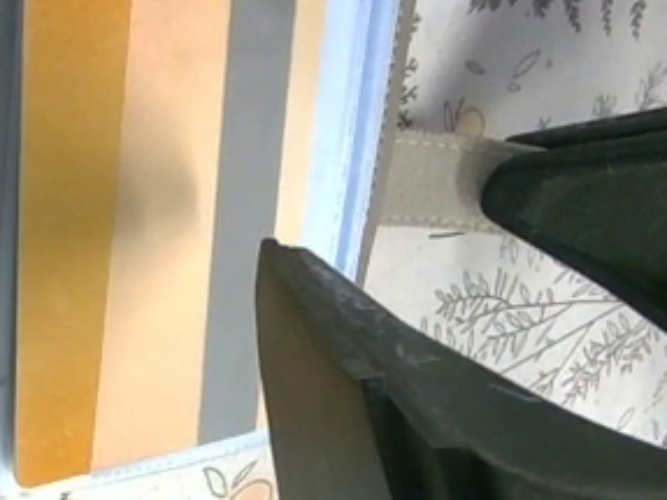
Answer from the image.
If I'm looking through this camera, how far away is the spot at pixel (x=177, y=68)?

0.154 m

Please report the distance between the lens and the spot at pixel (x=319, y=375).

0.110 m

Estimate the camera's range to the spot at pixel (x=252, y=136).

0.168 m

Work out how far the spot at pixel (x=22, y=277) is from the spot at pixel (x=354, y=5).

0.074 m

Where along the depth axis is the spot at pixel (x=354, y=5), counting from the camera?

0.175 m

